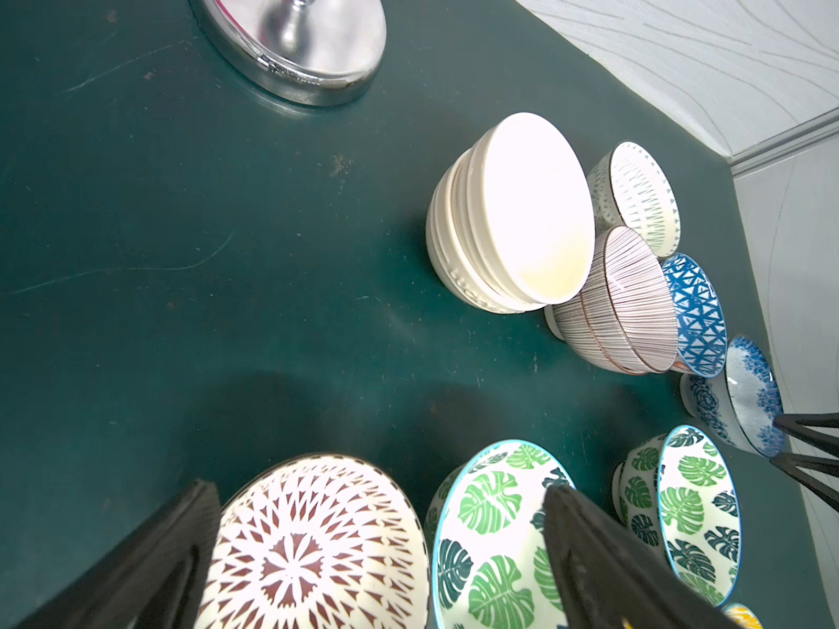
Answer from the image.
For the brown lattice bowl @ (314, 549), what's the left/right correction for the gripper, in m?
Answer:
Left 0.036 m.
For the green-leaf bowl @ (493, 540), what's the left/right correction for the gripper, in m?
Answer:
Right 0.077 m.
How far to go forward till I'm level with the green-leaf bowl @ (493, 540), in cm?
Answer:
8.6 cm.
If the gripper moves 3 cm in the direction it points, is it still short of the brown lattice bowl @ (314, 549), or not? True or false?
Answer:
True.
